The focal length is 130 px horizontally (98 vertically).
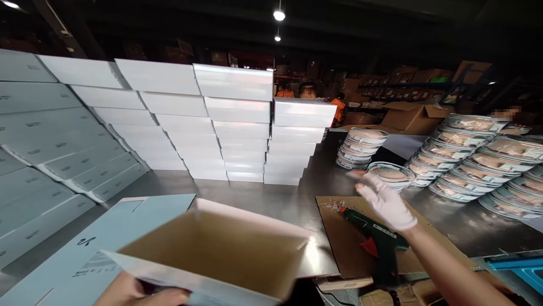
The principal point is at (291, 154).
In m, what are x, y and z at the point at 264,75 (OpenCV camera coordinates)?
(-0.050, -0.196, 0.253)

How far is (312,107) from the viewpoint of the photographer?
0.970 feet

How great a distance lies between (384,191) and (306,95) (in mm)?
1335

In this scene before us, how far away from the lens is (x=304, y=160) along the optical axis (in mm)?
434

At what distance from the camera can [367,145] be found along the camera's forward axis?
612 millimetres

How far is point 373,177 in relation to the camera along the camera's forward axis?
0.874 feet

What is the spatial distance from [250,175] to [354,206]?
1.305 ft

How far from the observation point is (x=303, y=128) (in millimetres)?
336

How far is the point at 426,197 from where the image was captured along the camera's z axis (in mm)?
612

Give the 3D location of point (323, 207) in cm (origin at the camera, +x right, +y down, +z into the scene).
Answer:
(10.5, 23.0, 43.9)

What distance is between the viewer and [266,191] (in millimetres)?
556

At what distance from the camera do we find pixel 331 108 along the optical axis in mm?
301

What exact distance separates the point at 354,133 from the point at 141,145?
2.739 feet

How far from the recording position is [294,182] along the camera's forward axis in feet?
1.742

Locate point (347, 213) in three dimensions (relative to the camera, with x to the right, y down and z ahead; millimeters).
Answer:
(167, 235, 400)
